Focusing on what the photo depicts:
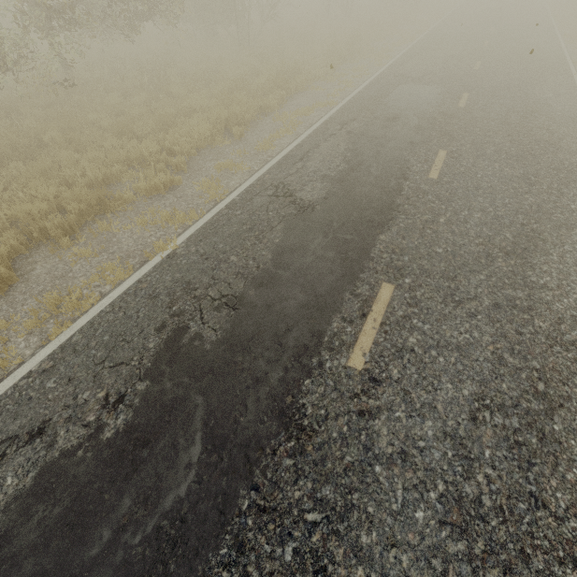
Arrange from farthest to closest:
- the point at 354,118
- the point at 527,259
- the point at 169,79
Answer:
the point at 169,79, the point at 354,118, the point at 527,259

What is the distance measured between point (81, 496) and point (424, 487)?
3.15m

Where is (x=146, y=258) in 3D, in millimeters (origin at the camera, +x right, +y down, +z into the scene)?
(-2481, -523, 5251)

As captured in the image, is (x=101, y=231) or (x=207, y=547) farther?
(x=101, y=231)

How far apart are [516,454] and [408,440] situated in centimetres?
104

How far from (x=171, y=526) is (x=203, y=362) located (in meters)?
1.56

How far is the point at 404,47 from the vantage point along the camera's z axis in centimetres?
1647

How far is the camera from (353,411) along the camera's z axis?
320 centimetres

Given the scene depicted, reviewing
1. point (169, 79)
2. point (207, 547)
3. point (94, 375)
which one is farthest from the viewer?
point (169, 79)

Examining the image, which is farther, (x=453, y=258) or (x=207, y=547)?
(x=453, y=258)

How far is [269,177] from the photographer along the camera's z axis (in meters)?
6.82

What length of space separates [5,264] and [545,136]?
12.4 m

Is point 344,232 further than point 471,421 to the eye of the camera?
Yes

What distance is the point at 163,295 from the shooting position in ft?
14.7

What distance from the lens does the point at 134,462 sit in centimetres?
294

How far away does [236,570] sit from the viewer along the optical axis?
94.0 inches

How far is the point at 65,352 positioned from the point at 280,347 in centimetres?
277

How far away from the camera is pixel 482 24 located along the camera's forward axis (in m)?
19.6

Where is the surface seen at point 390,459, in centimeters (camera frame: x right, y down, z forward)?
(99, 165, 289)

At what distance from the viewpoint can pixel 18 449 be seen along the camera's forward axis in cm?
309

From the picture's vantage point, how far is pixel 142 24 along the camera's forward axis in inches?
691

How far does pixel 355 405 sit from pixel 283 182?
4.98 meters

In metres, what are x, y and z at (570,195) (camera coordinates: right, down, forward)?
(5.71, -1.87, 5.99)
